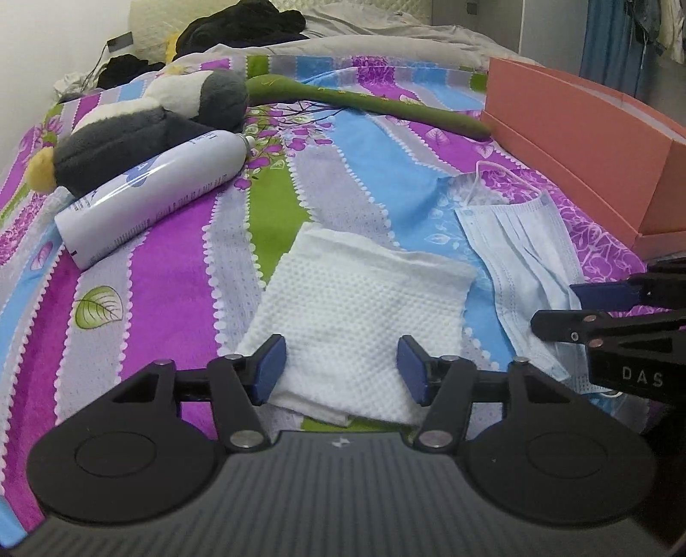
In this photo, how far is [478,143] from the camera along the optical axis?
370 millimetres

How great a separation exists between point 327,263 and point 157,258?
133mm

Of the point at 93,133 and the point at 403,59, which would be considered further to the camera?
the point at 403,59

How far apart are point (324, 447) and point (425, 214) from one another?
0.22 meters

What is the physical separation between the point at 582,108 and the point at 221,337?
0.35 metres

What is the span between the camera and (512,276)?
193mm

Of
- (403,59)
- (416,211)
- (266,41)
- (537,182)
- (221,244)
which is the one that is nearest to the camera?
(221,244)

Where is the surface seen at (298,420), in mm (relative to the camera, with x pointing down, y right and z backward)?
(68, -20, -131)

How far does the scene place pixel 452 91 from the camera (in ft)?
1.76

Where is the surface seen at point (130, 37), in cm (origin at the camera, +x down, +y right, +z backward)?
(-137.9, -126.3, -119.9)

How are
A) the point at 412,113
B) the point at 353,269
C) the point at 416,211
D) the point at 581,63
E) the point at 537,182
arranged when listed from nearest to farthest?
the point at 353,269
the point at 416,211
the point at 537,182
the point at 412,113
the point at 581,63

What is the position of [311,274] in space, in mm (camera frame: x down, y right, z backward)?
(3, -18, -183)

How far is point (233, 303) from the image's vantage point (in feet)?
0.61

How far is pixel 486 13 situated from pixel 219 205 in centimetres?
235.2

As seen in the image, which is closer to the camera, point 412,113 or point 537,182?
point 537,182

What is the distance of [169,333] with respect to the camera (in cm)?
16.9

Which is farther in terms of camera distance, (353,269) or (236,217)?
(236,217)

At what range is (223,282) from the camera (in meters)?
0.20

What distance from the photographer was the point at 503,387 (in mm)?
85

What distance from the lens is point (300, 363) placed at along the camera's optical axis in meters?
0.15

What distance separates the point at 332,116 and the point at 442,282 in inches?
13.83

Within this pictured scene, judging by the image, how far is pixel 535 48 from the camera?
140.6cm

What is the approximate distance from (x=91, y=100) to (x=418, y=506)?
2.778 ft
